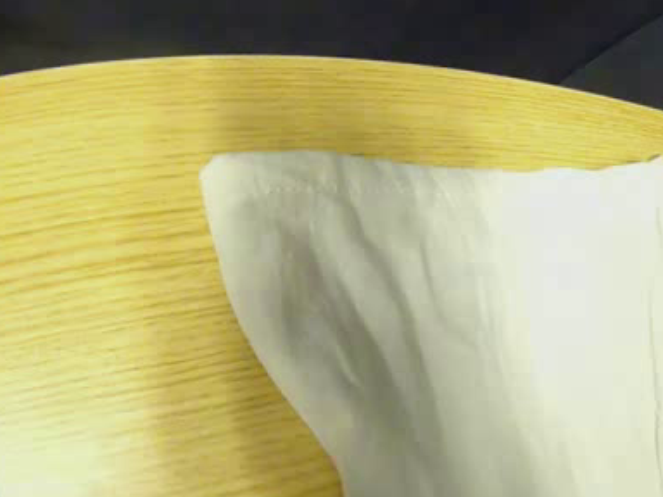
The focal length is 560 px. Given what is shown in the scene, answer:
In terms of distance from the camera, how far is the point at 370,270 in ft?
0.616

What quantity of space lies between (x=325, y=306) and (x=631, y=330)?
0.142m

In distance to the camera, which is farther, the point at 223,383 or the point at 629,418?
the point at 629,418

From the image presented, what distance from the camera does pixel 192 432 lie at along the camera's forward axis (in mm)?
156

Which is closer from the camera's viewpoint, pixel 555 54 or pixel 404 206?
pixel 404 206

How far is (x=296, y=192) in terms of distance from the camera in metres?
0.190

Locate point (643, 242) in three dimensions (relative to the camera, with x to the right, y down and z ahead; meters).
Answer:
(0.149, -0.009, 0.238)

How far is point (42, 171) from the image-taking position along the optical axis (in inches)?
6.74

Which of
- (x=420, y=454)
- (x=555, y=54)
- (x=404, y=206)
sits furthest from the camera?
(x=555, y=54)

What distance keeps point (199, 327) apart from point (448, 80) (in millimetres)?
164

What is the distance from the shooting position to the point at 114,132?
0.185 meters

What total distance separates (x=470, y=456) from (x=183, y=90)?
0.612 ft

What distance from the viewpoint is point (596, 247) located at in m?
0.228

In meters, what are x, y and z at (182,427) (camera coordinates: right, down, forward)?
(-0.048, 0.058, 0.155)

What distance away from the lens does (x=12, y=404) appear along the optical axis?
142mm

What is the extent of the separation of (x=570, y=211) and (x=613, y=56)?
1.536ft

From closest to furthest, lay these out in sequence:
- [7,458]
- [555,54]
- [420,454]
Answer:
[7,458] → [420,454] → [555,54]

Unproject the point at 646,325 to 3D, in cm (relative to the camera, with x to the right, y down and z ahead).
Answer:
(14.4, 3.6, 22.2)

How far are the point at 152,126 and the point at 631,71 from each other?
58.5 centimetres

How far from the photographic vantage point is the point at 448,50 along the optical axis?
1.954 feet

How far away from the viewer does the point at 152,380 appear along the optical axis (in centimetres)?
15.8

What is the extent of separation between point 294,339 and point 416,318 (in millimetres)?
45
